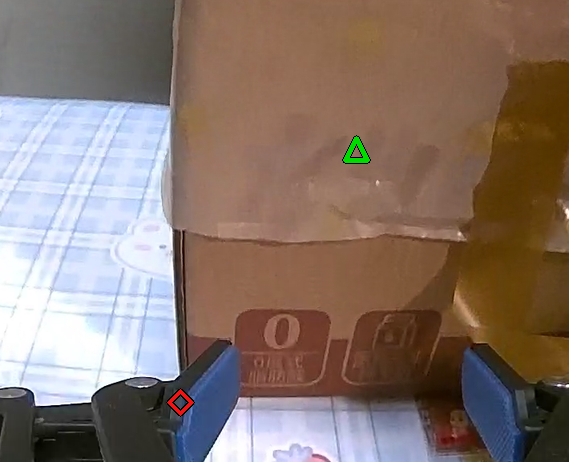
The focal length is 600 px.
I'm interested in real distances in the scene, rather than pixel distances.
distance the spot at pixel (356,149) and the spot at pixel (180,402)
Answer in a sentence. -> The spot at pixel (180,402) lies at a distance from the spot at pixel (356,149) of about 11.8 centimeters.
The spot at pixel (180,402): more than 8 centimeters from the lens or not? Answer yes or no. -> Yes.
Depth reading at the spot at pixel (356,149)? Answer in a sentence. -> The z-distance from the camera to the spot at pixel (356,149) is 19.4 centimeters.
